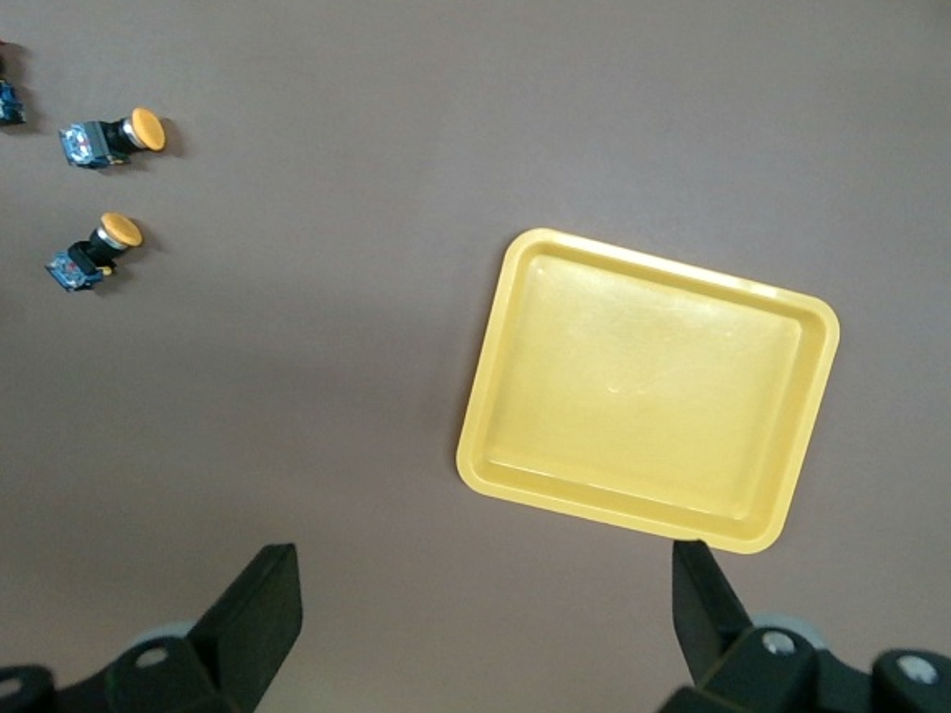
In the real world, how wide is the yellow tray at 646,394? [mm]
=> 335 mm.
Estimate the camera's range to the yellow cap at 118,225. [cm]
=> 58.1 cm.
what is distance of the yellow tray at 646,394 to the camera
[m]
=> 0.638 m.
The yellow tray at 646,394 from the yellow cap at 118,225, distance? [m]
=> 0.526 m.
